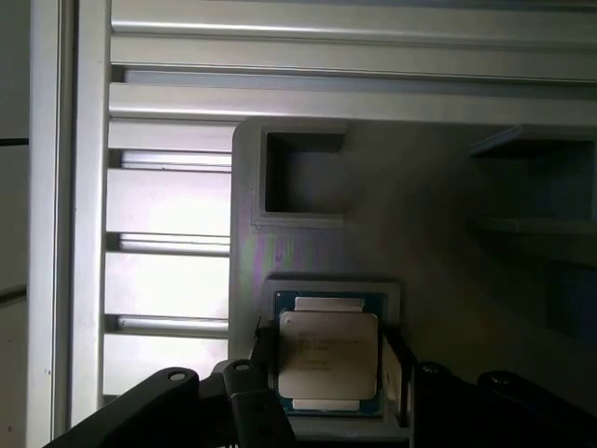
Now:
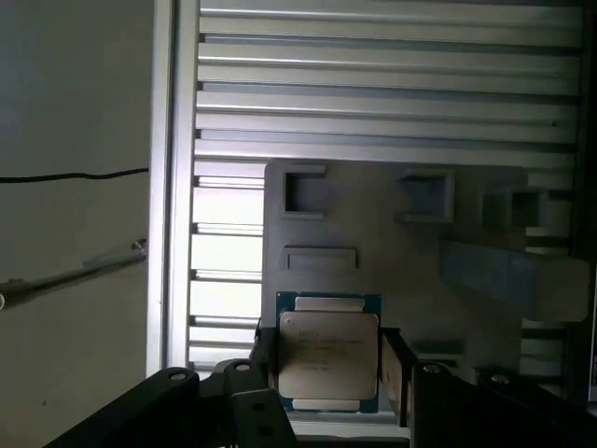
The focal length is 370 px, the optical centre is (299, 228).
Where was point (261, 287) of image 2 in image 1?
[227, 346]
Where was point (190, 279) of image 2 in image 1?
[105, 330]
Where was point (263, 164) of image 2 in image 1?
[231, 128]
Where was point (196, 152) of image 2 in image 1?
[112, 107]
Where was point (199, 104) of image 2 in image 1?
[117, 20]
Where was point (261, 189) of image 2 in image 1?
[227, 173]
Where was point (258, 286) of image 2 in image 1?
[223, 343]
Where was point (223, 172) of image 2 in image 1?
[161, 141]
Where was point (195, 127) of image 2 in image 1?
[110, 62]
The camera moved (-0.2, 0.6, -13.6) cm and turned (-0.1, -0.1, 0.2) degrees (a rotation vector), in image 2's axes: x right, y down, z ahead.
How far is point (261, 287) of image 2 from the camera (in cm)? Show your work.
In image 1: (227, 346)
Lens distortion: small
Without the rotation = (227, 346) rotated by (0.1, 0.1, -0.2) degrees = (228, 345)
Shift in y = 345 - 287 = 58 px
Pixels from centre = 345 - 228 = 117 px
Depth = (focal length · move down - pixels from centre · move ahead) / shift = (370 · 0.6 - 117 · (-13.6)) / 58 = (222 - (-1591.2)) / 58 = 1813.2 / 58 = 31.3 cm
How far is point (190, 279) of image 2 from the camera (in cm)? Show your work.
In image 1: (105, 330)
Lens distortion: small
Without the rotation = (105, 330) rotated by (0.1, 0.1, -0.2) degrees = (106, 330)
Shift in x = 106 - 190 = -84 px
Pixels from centre = 106 - 299 = -193 px
Depth = (focal length · move right - pixels from centre · move ahead) / shift = (370 · (-0.2) - (-193) · (-13.6)) / (-84) = (-74 - 2624.8) / (-84) = -2698.8 / (-84) = 32.1 cm
